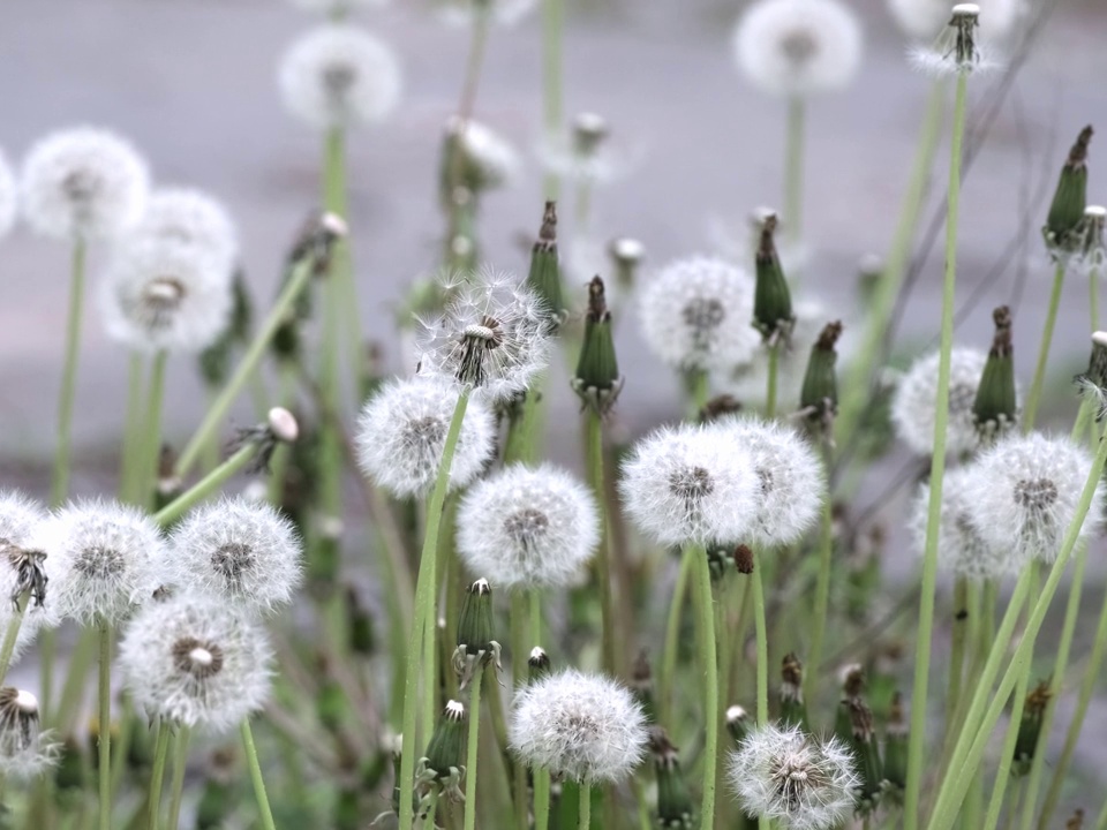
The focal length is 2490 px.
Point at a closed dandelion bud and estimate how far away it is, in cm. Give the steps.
Position in the image: (996, 383)
Endpoints: (991, 440), (1006, 306)
Apparent size = sqrt((1006 - 991)^2 + (440 - 306)^2) = 135 px
Real size: about 4.0 cm
Distance from the camera = focal length * real size / apparent size = 2490 * 4.0 / 135 = 73.8 cm
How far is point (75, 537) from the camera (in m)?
0.639
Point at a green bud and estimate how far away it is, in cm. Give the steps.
Position in the image: (599, 355)
Endpoints: (596, 277), (600, 413)
Apparent size = sqrt((600 - 596)^2 + (413 - 277)^2) = 136 px
Real size: about 3.9 cm
Distance from the camera = focal length * real size / apparent size = 2490 * 3.9 / 136 = 71.4 cm
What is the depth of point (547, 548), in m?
0.691
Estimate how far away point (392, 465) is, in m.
0.688
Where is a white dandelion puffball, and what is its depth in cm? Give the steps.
Position in the image: (196, 662)
Endpoints: (120, 644), (270, 681)
Apparent size = sqrt((270 - 120)^2 + (681 - 644)^2) = 154 px
Real size: about 4.0 cm
Distance from the camera = focal length * real size / apparent size = 2490 * 4.0 / 154 = 64.7 cm
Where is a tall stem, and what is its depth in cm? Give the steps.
Position in the image: (69, 376)
Endpoints: (58, 505), (78, 236)
Apparent size = sqrt((78 - 58)^2 + (505 - 236)^2) = 270 px
Real size: about 10.5 cm
Distance from the camera = focal length * real size / apparent size = 2490 * 10.5 / 270 = 96.8 cm
